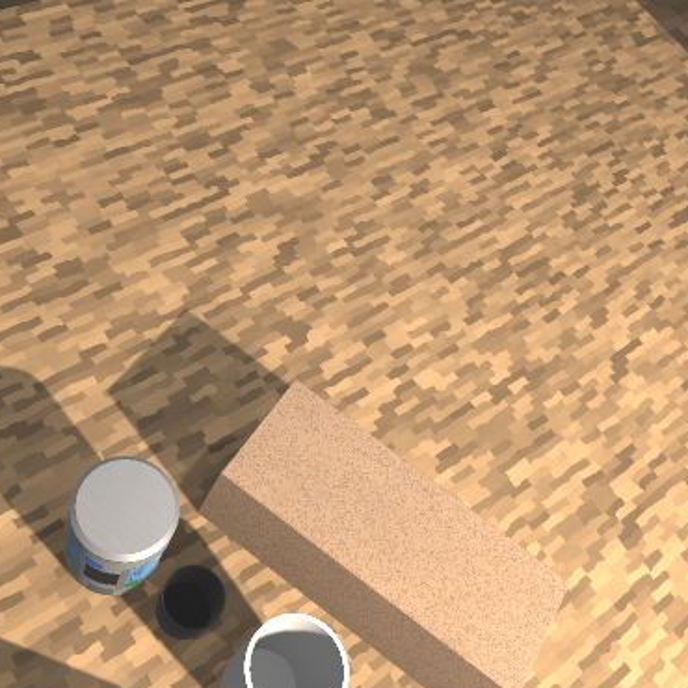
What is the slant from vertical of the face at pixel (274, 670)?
Around 90 degrees
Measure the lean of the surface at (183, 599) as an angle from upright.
Around 90 degrees
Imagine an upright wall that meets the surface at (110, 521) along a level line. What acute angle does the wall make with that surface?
Around 90 degrees
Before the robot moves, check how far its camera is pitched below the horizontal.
Around 55 degrees
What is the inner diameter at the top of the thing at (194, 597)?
Around 4 cm
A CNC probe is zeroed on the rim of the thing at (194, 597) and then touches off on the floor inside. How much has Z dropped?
Around 5 cm
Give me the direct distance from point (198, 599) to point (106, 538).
Around 13 cm
